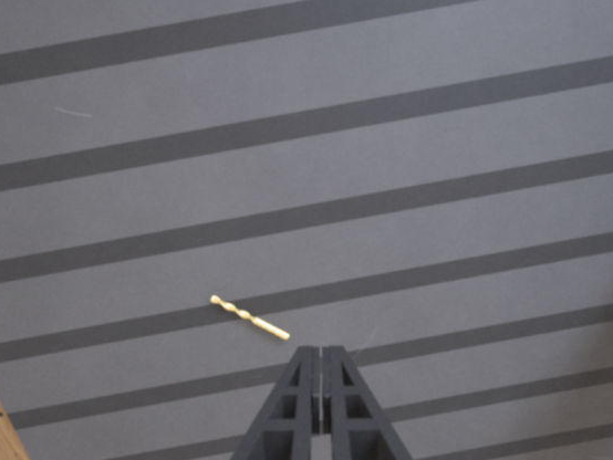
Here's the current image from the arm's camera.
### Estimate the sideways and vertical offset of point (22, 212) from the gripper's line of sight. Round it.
0.16 m left, then 0.03 m up.

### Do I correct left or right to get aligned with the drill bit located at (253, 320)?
Left.

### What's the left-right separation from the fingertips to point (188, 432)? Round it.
0.09 m left.

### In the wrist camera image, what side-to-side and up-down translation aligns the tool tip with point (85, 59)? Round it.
0.11 m left, then 0.11 m up.

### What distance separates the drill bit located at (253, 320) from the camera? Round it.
Approx. 0.20 m.

